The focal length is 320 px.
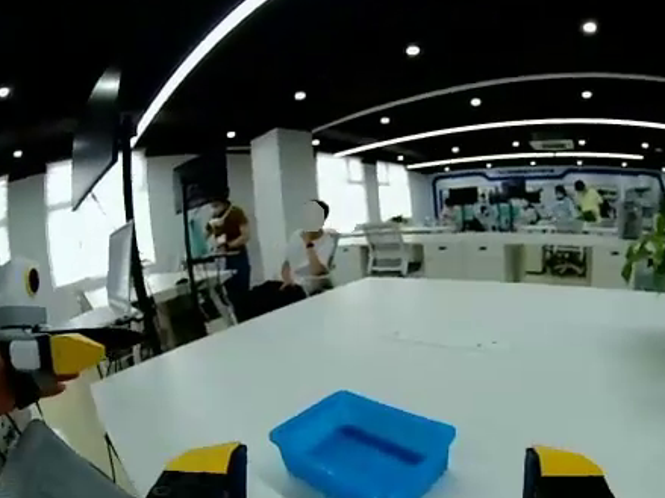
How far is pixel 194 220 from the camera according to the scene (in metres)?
1.996

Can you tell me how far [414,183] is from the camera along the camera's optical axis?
572.0 centimetres

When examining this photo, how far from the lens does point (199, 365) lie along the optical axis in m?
0.643

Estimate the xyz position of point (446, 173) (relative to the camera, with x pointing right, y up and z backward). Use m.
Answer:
(2.080, 1.478, -5.659)

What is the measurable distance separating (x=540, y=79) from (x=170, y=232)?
16.915ft

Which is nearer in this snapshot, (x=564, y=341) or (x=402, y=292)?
(x=564, y=341)

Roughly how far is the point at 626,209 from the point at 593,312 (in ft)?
8.099

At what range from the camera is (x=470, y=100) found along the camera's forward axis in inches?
147.76

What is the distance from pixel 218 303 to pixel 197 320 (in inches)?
8.83

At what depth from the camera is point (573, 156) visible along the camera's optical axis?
13.826ft

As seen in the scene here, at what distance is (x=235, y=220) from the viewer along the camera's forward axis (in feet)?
8.364

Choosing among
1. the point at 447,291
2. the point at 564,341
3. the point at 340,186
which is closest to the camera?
the point at 564,341

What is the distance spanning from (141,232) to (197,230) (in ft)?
8.588

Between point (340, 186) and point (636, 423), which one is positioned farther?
point (340, 186)

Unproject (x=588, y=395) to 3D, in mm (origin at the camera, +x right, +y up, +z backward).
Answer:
(355, -197, -306)

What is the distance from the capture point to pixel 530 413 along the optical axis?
1.028ft

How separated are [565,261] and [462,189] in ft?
6.688

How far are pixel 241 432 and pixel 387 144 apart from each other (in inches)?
211.13

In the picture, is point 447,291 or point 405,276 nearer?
point 447,291

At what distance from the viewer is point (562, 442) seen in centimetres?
24.1

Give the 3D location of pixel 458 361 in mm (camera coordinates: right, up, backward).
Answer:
(219, -195, -506)

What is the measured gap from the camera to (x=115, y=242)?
34.43 inches

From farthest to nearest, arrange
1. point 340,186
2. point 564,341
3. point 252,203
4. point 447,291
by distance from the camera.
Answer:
point 340,186 > point 252,203 > point 447,291 > point 564,341
